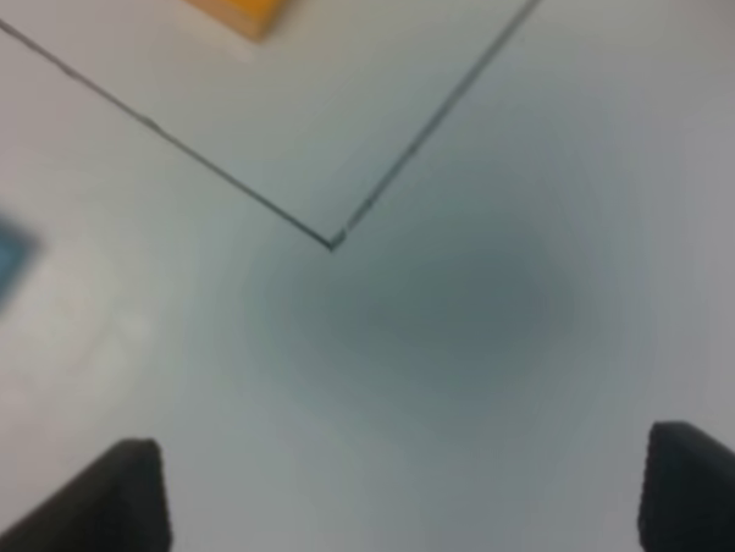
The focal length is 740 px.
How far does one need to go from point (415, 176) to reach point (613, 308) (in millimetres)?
117

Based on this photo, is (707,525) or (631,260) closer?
(707,525)

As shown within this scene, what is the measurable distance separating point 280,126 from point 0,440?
0.18 meters

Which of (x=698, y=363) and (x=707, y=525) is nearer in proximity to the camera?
(x=707, y=525)

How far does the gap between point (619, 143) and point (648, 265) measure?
61 millimetres

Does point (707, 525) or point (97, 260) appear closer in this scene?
point (707, 525)

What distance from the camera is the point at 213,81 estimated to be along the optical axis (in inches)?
12.85

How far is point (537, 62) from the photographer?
353mm

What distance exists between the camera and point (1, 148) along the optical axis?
0.31m

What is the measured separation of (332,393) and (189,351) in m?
0.07

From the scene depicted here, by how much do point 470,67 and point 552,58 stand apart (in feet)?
0.13

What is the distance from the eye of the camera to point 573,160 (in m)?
0.36

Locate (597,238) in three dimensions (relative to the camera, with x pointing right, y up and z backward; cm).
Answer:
(11.1, 1.8, -36.1)

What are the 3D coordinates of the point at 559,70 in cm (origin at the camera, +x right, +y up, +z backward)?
(9.1, 9.8, -35.5)

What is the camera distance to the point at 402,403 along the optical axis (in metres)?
0.35

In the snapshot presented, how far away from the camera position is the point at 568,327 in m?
0.36

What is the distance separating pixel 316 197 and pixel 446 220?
0.202 ft

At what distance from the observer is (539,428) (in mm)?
360

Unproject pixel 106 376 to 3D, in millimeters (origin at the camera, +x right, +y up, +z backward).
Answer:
(-113, -44, -324)

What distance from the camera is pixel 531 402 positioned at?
0.36 meters

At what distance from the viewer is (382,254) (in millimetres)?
342
